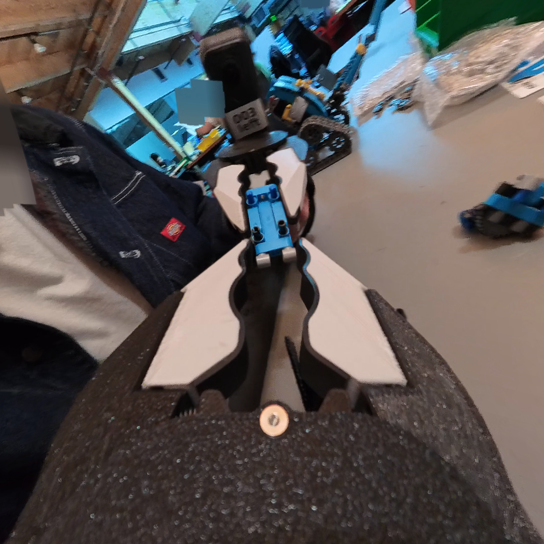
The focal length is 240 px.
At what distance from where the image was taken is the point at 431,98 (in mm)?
314

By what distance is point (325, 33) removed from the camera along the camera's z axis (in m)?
2.36

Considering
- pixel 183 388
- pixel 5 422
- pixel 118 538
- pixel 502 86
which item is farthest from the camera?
pixel 502 86

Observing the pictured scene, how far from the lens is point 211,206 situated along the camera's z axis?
0.42 metres

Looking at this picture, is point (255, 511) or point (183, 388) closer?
point (255, 511)

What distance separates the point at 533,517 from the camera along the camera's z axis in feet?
0.33

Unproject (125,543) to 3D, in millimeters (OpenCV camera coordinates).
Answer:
(-22, 42, 39)

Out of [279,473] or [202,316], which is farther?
[202,316]

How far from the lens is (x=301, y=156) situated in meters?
0.20

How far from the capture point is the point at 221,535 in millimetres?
39

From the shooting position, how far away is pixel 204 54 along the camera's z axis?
192 millimetres

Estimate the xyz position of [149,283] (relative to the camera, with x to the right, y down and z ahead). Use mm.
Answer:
(-147, 13, 295)

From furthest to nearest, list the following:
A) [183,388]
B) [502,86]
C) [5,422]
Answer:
1. [502,86]
2. [5,422]
3. [183,388]

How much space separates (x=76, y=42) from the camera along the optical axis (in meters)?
4.10

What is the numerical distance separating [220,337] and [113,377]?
29 millimetres

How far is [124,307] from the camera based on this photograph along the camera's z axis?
29.2cm

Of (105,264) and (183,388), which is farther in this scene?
(105,264)

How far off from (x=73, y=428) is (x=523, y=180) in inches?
9.36

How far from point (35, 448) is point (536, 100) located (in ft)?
1.77

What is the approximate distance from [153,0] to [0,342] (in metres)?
7.37

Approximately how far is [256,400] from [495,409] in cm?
16.3

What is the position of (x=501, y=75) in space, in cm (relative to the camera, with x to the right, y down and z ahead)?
(25.2, -21.7, 25.5)

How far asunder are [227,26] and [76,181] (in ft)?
21.73
